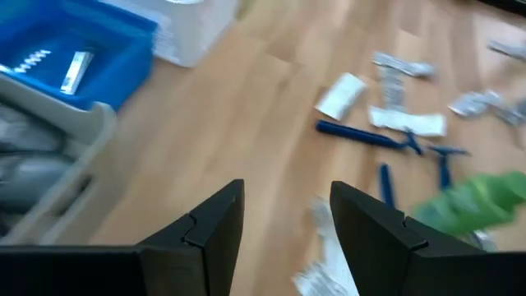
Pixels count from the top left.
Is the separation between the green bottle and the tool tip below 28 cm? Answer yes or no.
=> Yes
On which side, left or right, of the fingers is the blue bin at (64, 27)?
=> Left
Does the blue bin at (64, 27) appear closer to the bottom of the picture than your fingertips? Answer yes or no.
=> No
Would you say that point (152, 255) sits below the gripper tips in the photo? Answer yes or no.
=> Yes
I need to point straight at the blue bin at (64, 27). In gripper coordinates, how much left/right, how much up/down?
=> 23.9 cm to the left; 8.4 cm up
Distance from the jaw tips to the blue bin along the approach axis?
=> Approx. 23.2 cm
